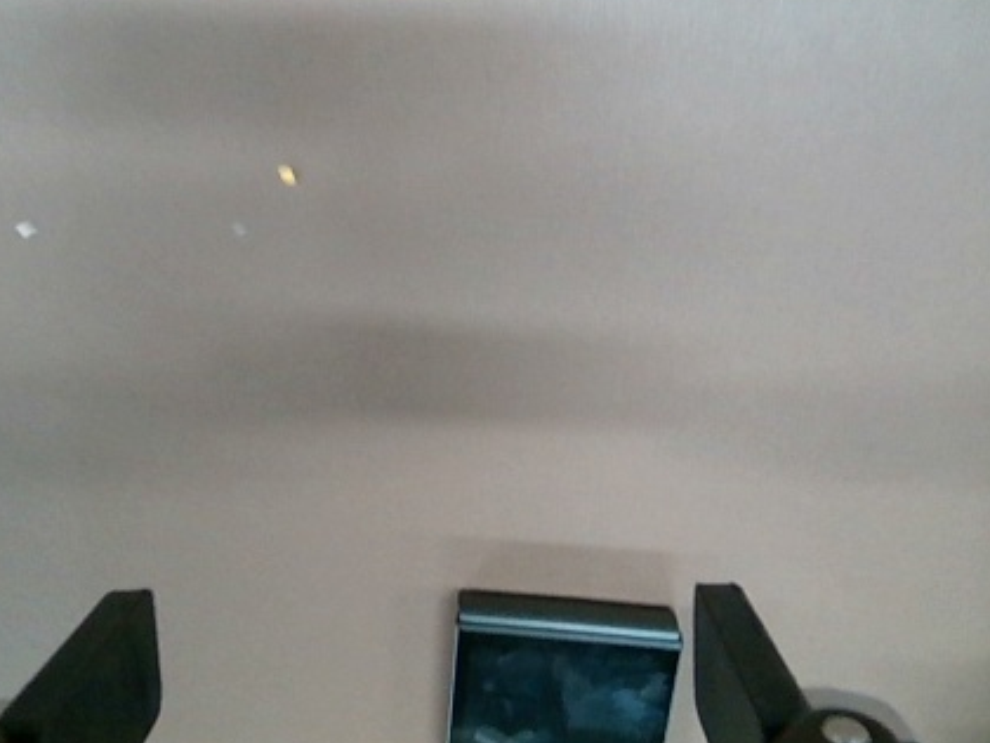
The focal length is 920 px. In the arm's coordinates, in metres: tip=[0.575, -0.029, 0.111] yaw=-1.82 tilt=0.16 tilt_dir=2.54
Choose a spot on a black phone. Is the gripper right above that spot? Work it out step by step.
Black phone: pixel (562, 689)
Where the gripper would land: (467, 368)
Offset right in the picture ≈ 0.030 m
Offset up in the picture ≈ -0.105 m
Picture right, in the arm's axes = (cos(yaw), sin(yaw)) = (cos(-1.82), sin(-1.82)) = (-0.247, -0.969)
Picture up, in the arm's axes = (-sin(yaw), cos(yaw)) = (0.969, -0.247)
Move = offset right × picture right + offset up × picture up = 0.030 × (-0.247, -0.969) + (-0.105) × (0.969, -0.247) = (-0.109, -0.003) m
Target = tip + move = (0.575, -0.029) + (-0.109, -0.003) = (0.466, -0.032) m
Distance to move = √((-0.109)² + (-0.003)²) = 0.109 m
Lined up (within 0.02 m)? 0.109 ≥ 0.02, so no
